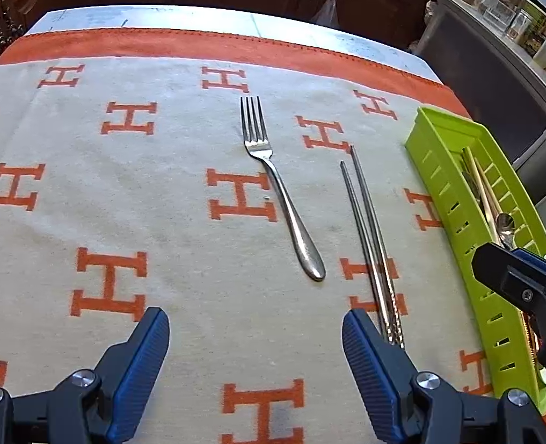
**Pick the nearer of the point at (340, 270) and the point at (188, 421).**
The point at (188, 421).

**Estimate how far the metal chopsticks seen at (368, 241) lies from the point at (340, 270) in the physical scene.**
34 millimetres.

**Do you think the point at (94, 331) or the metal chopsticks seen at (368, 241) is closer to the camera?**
The point at (94, 331).

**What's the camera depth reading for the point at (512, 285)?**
111 millimetres.

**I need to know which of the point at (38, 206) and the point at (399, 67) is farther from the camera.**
The point at (399, 67).

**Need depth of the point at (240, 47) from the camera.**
359 millimetres.

